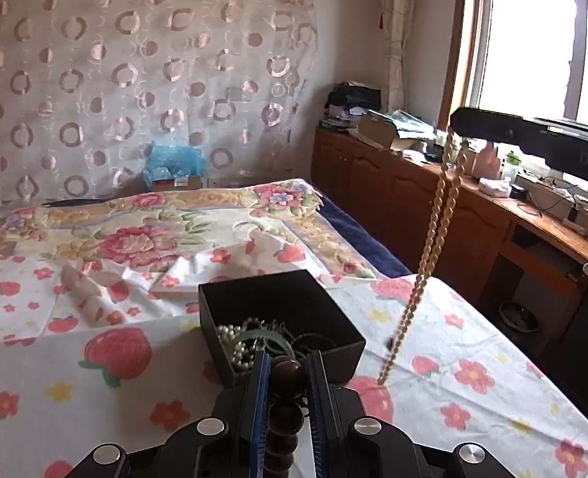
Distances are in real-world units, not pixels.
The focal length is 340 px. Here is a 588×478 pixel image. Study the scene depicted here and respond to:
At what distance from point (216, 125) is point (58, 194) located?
3.521 ft

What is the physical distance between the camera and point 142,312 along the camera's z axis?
744 mm

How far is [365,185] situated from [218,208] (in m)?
0.98

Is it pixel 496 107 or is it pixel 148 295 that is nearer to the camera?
pixel 148 295

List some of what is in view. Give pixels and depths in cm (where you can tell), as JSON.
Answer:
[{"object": "strawberry-print bed sheet", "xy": [68, 398], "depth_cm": 24.1}, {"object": "open black box", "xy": [289, 299], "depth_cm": 38.9}, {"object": "pale bead necklace", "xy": [427, 255]}, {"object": "dark wooden bead bracelet", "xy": [283, 431]}]

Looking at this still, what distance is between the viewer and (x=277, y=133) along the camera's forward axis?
216.8 cm

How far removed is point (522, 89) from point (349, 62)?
3.934 feet

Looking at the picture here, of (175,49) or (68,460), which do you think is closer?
(68,460)

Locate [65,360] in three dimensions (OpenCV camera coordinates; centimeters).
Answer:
(-24.0, 12.0, 27.9)

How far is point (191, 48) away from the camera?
5.640 ft

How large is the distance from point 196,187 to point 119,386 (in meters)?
1.71

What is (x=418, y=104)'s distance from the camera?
2.00 meters

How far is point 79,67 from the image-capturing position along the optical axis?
4.741 ft

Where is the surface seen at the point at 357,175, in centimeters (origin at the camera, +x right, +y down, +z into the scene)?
(38.3, -38.9, 202.8)

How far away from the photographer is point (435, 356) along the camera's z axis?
1.192ft

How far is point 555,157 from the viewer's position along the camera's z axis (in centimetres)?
10.8

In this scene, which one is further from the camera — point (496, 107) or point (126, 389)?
point (496, 107)

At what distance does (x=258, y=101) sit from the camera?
6.692 ft
